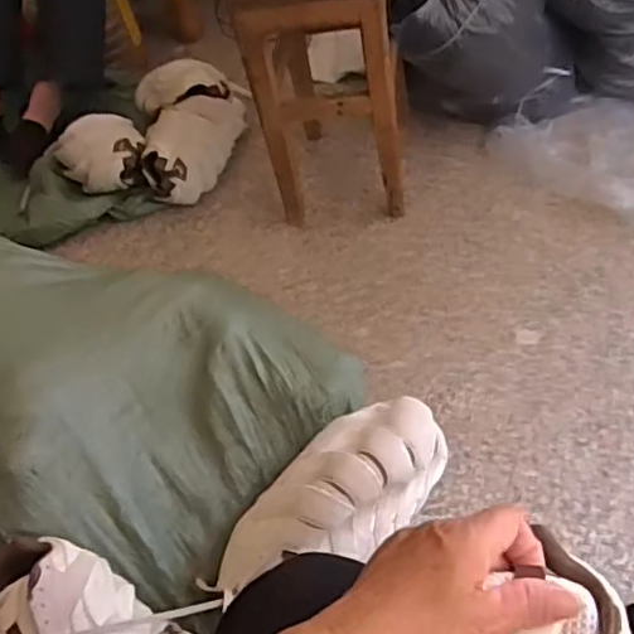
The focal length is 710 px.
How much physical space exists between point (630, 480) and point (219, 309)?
557mm

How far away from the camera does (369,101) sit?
3.645 ft

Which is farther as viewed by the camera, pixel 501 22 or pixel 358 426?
pixel 501 22

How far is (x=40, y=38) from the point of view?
168.0 centimetres

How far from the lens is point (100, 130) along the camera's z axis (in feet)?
4.399

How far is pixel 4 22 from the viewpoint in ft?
5.347

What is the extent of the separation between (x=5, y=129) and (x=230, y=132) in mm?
485

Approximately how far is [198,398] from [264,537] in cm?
20.2

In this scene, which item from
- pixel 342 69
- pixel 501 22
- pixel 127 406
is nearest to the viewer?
pixel 127 406

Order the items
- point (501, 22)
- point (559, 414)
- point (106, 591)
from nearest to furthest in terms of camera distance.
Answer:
point (106, 591) → point (559, 414) → point (501, 22)

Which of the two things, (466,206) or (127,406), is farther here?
(466,206)

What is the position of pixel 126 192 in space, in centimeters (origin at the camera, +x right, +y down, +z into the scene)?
(-36.1, -23.7, 138.2)

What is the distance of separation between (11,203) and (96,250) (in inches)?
12.93

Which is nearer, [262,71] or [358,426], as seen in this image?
[358,426]

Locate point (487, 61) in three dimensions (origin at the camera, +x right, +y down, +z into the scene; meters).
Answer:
(0.296, -0.443, 1.233)

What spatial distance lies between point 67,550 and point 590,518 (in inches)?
23.63

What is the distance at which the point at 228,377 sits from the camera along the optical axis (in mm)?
875

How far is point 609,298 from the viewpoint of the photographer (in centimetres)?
107.9

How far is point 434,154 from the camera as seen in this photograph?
137.7 cm

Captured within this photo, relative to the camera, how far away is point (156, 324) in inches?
34.20

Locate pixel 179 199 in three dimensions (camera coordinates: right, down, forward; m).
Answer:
(-0.257, -0.219, 1.357)

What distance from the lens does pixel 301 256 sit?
1.257 meters

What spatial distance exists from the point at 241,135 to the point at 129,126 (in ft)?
0.785
